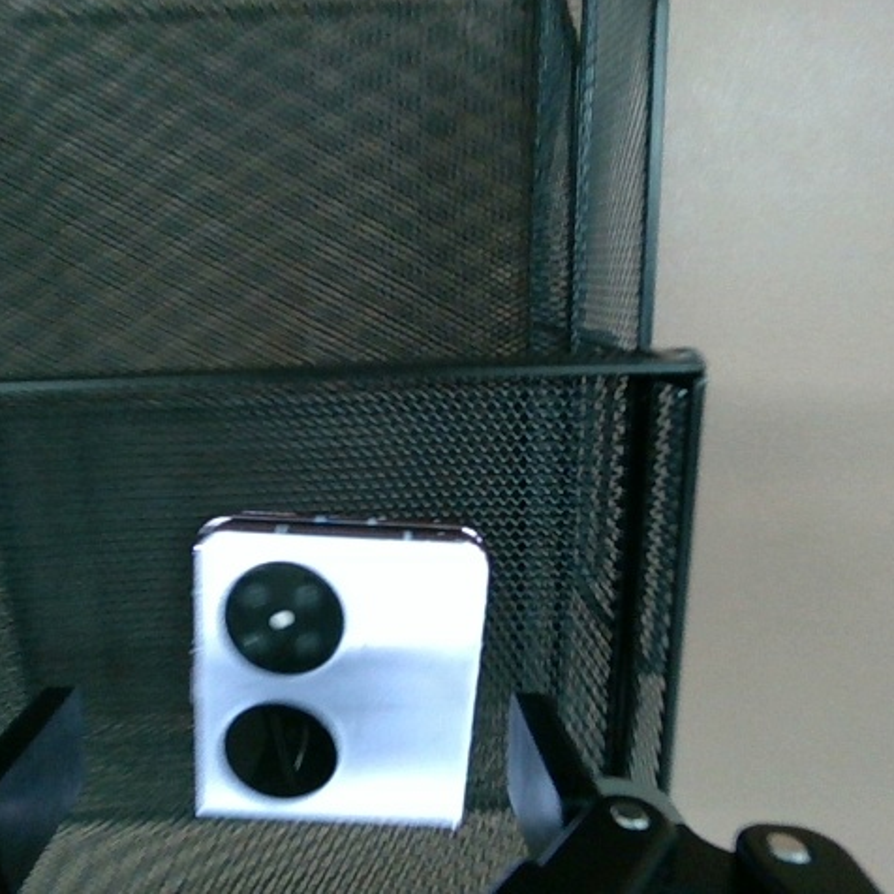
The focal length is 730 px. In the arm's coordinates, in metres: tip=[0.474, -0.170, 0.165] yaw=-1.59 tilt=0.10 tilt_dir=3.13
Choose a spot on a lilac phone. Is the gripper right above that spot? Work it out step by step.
Lilac phone: pixel (340, 673)
Where the gripper would land: (307, 652)
Offset right in the image: about 0.009 m
Offset up in the image: about -0.007 m
Image right, in the arm's axes = (cos(yaw), sin(yaw)) = (cos(-1.59), sin(-1.59)) = (-0.019, -1.000)
Image up, in the arm's axes = (-sin(yaw), cos(yaw)) = (1.000, -0.019)
Move = offset right * image right + offset up * image up = 0.009 * (-0.019, -1.000) + (-0.007) * (1.000, -0.019) = (-0.007, -0.009) m
New position = tip + move = (0.474, -0.170) + (-0.007, -0.009) = (0.467, -0.179) m
Length of the move = sqrt((-0.007)^2 + (-0.009)^2) = 0.011 m
Lined up (within 0.02 m)? 0.011 < 0.02, so yes
